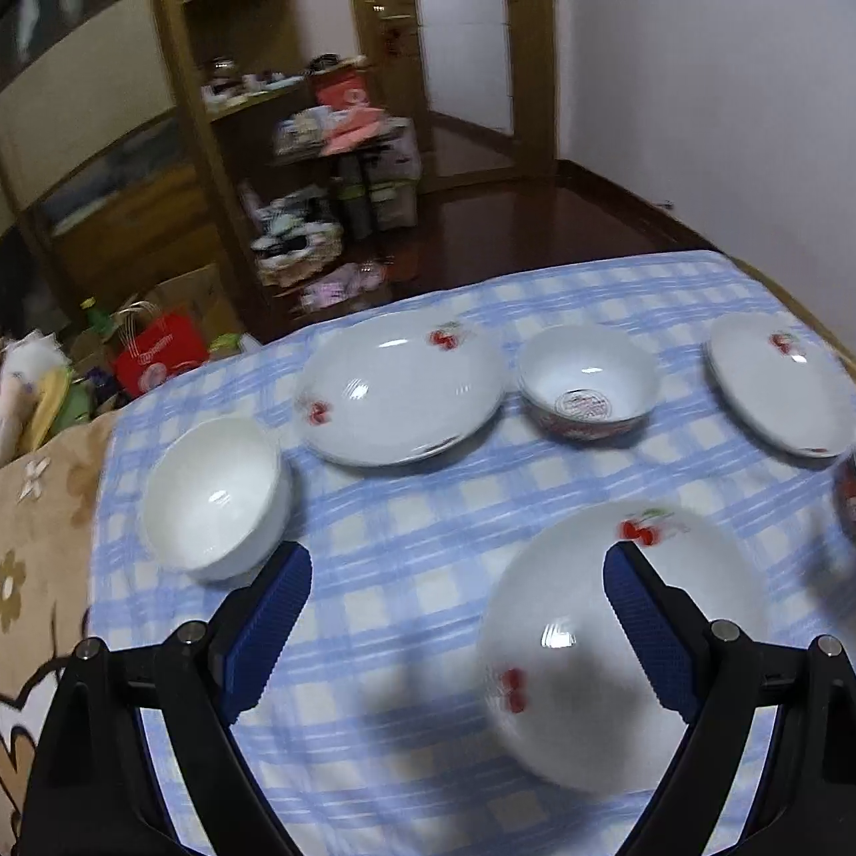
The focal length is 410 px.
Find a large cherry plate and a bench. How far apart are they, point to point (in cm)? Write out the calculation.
Large cherry plate: pixel (398, 401), depth ≈ 35.9 cm
Bench: pixel (398, 534), depth ≈ 27.3 cm
Difference in the image plane ≈ 9.8 cm
Depth difference = 35.9 − 27.3 = 8.6 cm
Straight-line distance = √(difference in the image plane² + depth difference²) = √(9.8² + 8.6²) = 13.0 cm
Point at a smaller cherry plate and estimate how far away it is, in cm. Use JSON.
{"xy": [778, 394], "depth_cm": 31.6}
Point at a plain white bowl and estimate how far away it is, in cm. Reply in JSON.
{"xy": [218, 501], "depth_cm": 30.6}
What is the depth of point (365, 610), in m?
0.251
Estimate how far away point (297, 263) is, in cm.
107.0
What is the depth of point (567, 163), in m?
1.766
